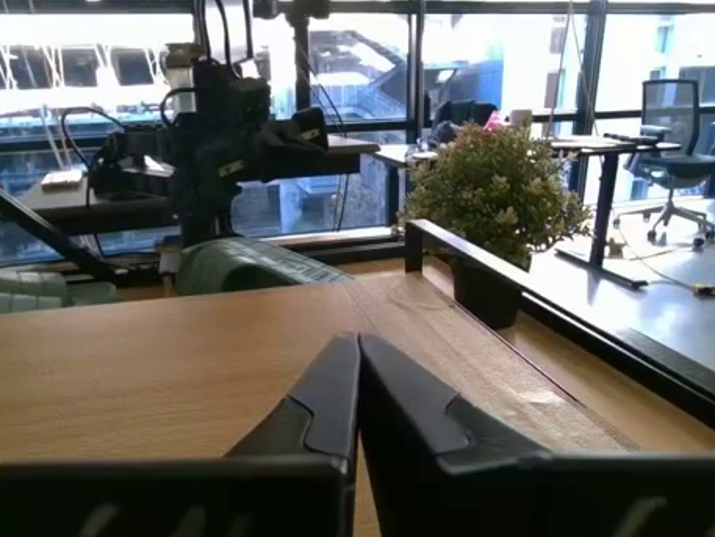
From the surface at 690,124, how far is the surface at 232,71? No need to be exact. Taking depth into account, the surface at 690,124 and the surface at 232,71 are 4.0 m apart.
The surface at 232,71 is how far from the camera? No need to be exact. The surface at 232,71 is at a depth of 0.6 m.
Need the closer of the surface at 60,113 and the surface at 485,97 to the camera. Of the surface at 60,113 and the surface at 485,97, the one in front from the camera's view is the surface at 60,113.
How far away does the surface at 690,124 sit from the point where this was shot? No need to be exact. Relative to the camera, the surface at 690,124 sits at a depth of 3.7 m.
Guess how far the surface at 634,276 is from the lens. No need to be exact. Along the camera's viewing axis, the surface at 634,276 is 3.0 m out.
